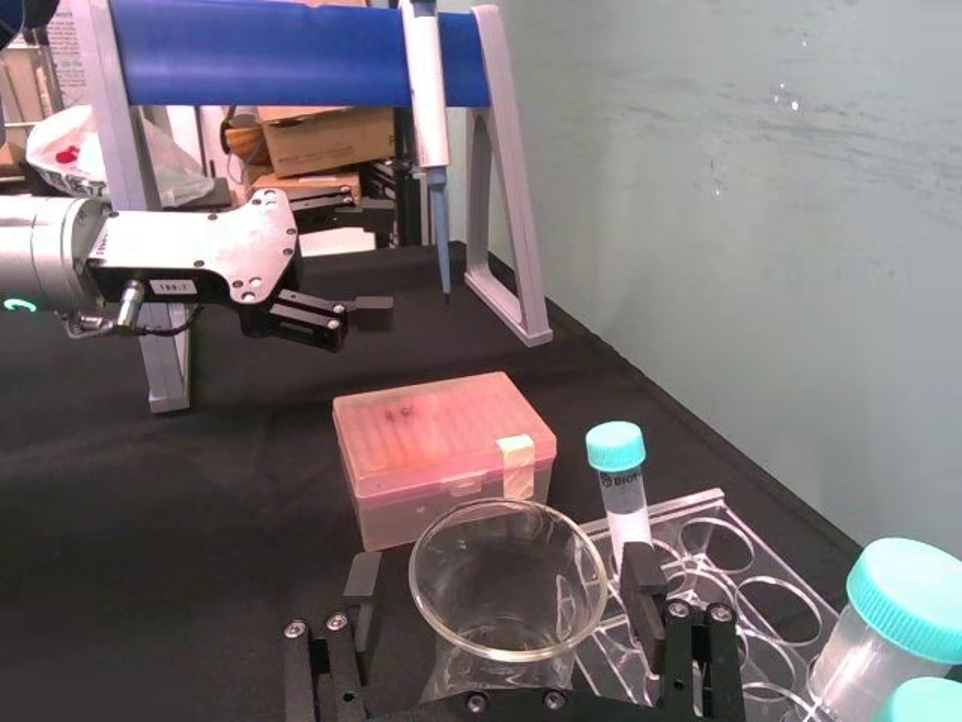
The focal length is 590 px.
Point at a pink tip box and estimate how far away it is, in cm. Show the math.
Location: (442, 444)
Edge pixels: (346, 476), (546, 426)
Apparent size = √((546 - 346)² + (476 - 426)²) = 206 px
Physical size ≈ 11.9 cm
Distance = focal length · physical size / apparent size = 590 · 11.9 / 206 = 34.1 cm
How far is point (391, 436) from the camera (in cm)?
33.9
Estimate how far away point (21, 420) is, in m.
0.427
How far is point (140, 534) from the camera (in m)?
0.335
